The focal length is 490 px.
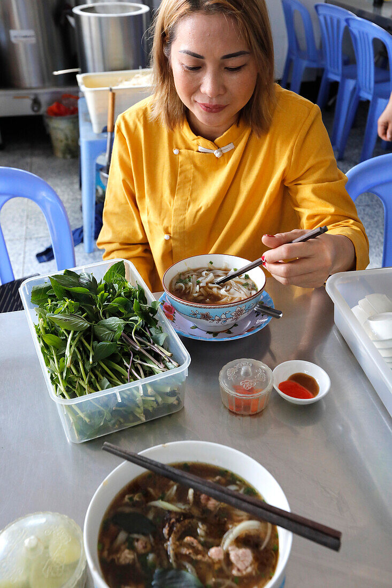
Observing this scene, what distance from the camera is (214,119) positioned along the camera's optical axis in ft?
4.38

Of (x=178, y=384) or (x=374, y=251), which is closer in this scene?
(x=178, y=384)

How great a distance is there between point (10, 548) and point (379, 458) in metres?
0.61

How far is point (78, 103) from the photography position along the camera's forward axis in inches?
136

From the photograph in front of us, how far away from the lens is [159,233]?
1540 millimetres

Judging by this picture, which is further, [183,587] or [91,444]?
[91,444]

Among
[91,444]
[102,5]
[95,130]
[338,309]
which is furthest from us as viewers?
[102,5]

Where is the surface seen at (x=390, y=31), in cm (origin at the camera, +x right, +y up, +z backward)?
(169, 228, -425)

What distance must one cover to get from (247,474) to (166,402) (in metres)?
0.27

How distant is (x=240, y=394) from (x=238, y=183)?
0.78 m

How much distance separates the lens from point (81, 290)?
3.28 ft

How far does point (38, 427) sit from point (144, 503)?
34 cm

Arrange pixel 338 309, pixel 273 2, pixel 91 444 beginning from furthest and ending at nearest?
pixel 273 2 > pixel 338 309 > pixel 91 444

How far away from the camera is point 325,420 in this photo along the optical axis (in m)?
0.92

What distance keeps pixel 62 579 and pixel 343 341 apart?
0.76 m

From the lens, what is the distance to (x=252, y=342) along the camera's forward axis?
44.2 inches

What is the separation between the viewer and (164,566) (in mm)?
604

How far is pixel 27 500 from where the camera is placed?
0.80m

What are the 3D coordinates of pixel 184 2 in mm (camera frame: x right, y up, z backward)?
(-28, 716, -1199)

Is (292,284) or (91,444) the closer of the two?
(91,444)

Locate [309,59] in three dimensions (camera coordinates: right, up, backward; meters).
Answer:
(1.12, 2.33, -4.84)

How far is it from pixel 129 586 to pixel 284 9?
5.27 m

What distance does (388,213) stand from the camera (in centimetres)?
171
